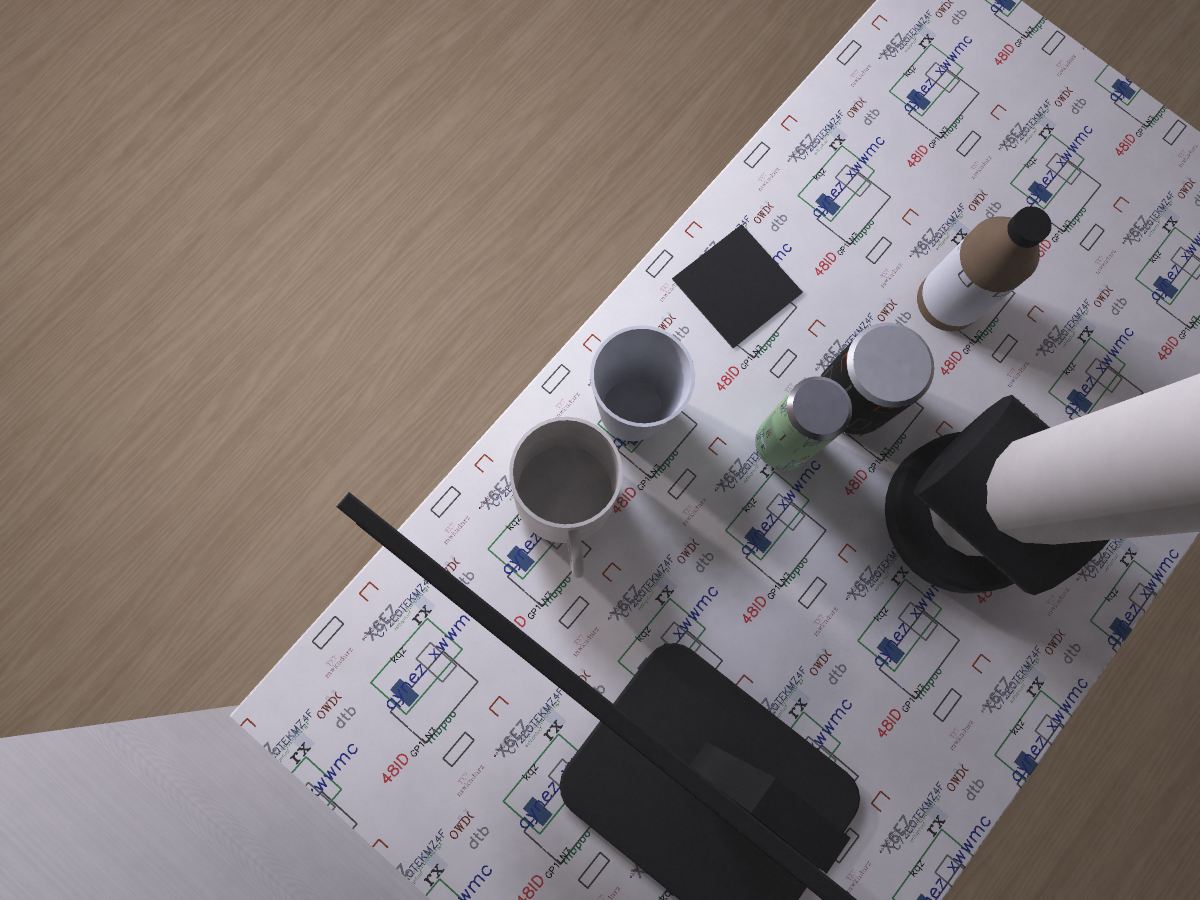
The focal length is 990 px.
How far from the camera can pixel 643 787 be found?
841mm

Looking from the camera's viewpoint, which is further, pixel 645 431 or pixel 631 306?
pixel 631 306

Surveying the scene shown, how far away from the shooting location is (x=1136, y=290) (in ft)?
3.180

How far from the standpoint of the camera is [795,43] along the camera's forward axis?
6.453ft

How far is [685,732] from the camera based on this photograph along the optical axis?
33.56 inches

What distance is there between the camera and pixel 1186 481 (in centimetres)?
49.6

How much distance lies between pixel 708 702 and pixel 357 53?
155.2cm

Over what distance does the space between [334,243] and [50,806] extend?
1.474 meters

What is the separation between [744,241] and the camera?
95.8 centimetres

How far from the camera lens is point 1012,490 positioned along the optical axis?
707 mm

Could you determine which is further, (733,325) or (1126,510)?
(733,325)

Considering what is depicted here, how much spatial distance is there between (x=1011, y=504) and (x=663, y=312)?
0.370 m

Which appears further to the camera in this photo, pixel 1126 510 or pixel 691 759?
pixel 691 759

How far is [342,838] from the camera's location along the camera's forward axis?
2.592 feet

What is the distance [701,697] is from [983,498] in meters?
0.289

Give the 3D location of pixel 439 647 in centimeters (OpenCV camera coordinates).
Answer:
(-14.0, 17.3, 86.7)

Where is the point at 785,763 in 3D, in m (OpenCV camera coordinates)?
(0.159, 0.269, 0.851)
